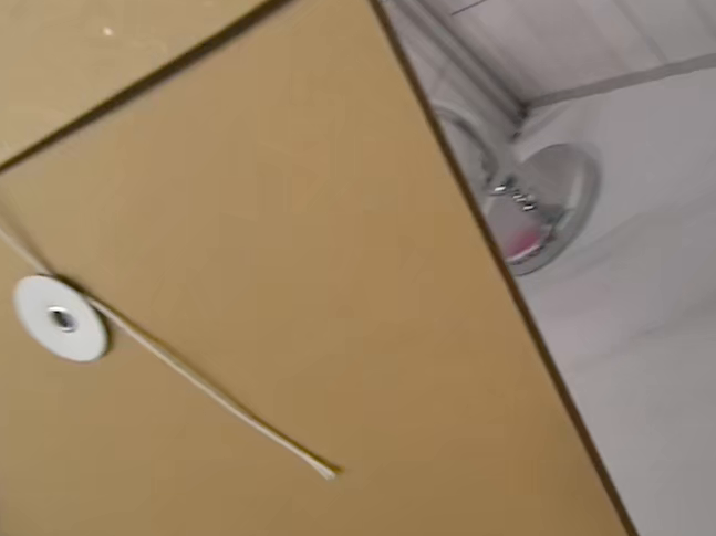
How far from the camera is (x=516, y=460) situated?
0.460ft

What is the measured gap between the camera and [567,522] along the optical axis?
13.9 cm

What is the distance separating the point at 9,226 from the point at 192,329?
0.174ft

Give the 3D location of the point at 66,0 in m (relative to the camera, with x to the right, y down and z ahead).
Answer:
(-0.050, -0.045, 0.151)

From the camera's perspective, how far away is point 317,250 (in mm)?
146

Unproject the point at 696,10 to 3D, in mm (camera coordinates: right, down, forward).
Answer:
(324, -230, 669)

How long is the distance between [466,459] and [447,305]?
3.4 centimetres

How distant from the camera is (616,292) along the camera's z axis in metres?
0.639

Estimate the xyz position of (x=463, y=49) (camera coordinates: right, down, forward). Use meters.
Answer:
(0.142, -0.259, 0.958)

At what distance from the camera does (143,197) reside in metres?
0.167

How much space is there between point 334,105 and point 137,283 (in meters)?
0.076

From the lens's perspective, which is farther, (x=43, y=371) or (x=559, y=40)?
(x=559, y=40)

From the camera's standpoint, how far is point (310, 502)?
0.606 ft

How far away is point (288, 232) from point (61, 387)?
0.347 feet

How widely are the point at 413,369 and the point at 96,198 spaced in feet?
0.257

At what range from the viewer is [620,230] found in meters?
0.680

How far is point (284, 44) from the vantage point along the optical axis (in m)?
0.128

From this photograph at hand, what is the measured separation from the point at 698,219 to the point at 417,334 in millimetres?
543

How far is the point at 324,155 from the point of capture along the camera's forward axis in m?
0.134
